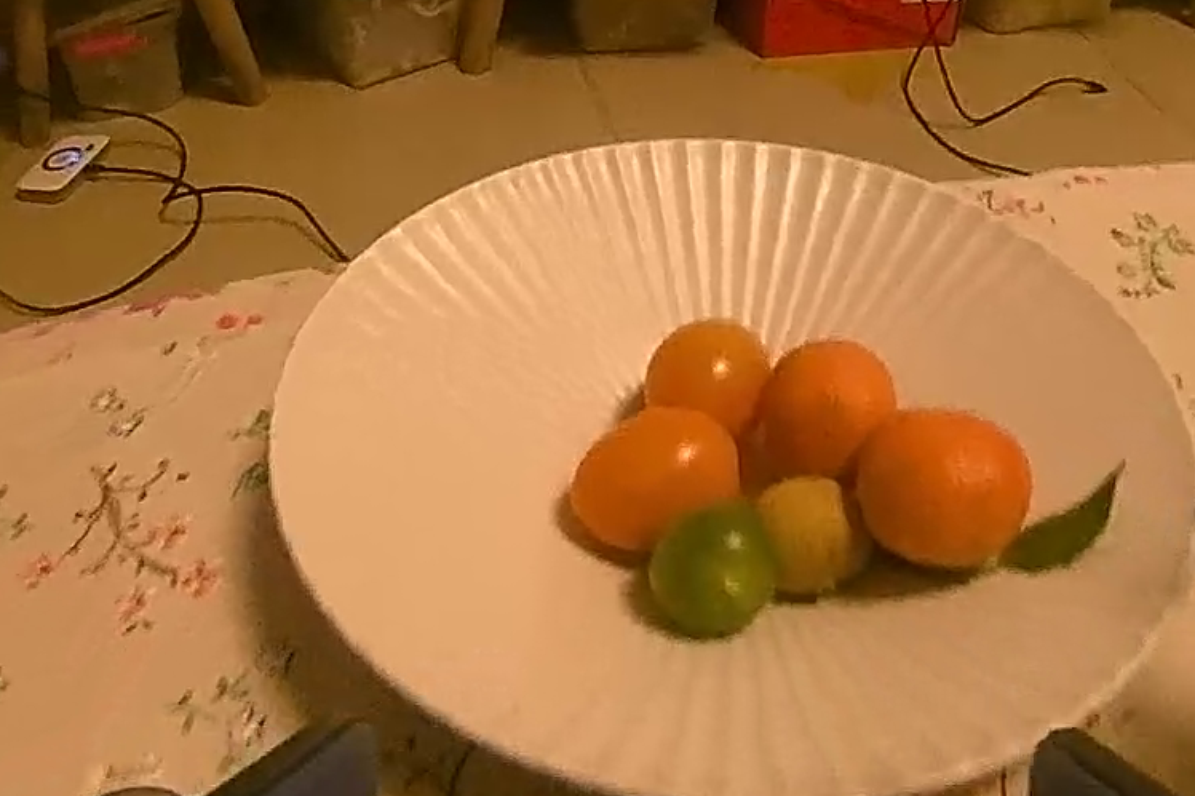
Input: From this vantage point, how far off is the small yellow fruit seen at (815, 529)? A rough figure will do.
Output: 26 centimeters
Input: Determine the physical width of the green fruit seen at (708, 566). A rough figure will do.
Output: 3 centimeters
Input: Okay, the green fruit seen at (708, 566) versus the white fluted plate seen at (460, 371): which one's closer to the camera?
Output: The green fruit
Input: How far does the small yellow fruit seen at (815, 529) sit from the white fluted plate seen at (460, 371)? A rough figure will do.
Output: 10 centimeters
